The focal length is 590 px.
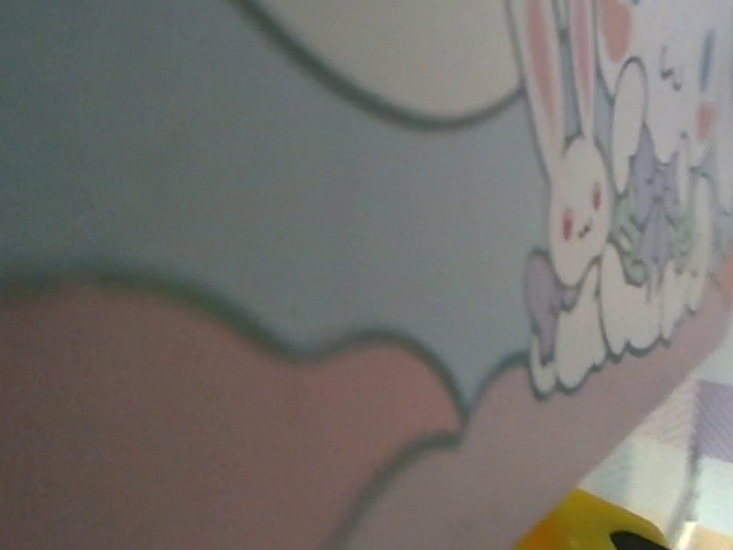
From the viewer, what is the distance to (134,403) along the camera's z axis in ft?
0.092

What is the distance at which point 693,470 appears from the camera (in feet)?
2.027

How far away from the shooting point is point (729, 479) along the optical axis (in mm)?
620

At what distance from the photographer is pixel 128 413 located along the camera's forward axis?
0.092ft

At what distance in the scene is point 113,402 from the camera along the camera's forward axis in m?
0.028
